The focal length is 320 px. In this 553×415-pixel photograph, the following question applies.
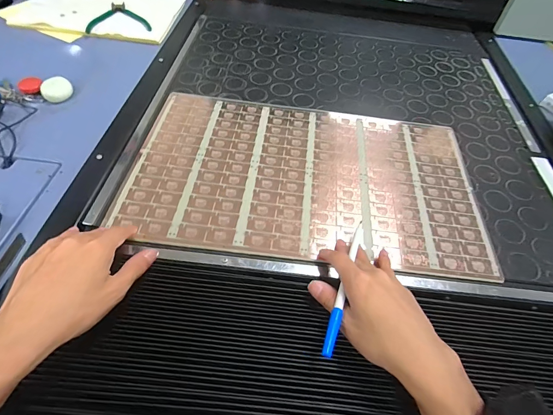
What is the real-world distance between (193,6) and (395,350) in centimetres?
86.2

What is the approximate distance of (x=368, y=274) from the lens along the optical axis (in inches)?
12.39

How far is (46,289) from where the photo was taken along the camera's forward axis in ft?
0.90

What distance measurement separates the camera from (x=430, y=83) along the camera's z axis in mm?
644

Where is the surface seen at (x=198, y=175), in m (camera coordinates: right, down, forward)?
(-0.114, -0.047, 0.469)

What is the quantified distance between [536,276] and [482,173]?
0.590ft

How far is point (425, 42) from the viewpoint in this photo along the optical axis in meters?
0.75

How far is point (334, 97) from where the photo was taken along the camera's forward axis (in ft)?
1.97

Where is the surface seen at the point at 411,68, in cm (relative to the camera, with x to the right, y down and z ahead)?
(29.5, -30.4, 67.7)

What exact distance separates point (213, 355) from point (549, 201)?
534 millimetres

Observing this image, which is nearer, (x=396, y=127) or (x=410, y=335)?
(x=410, y=335)

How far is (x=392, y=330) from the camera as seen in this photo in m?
0.28

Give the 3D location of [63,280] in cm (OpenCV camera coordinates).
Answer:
(-18.4, 6.3, 28.2)

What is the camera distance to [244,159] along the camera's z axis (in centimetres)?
49.2

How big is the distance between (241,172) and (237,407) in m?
0.30

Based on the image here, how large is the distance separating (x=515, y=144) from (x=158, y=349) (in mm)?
644

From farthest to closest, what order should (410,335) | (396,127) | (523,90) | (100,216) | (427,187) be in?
(523,90) → (396,127) → (427,187) → (100,216) → (410,335)

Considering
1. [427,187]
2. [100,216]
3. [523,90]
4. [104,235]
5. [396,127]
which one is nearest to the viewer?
[104,235]

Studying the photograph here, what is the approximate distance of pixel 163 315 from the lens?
0.36 meters

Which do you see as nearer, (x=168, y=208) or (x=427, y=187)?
(x=168, y=208)

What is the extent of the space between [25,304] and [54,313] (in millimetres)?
22

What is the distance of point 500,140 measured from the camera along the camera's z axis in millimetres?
546

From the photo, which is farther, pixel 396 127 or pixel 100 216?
pixel 396 127
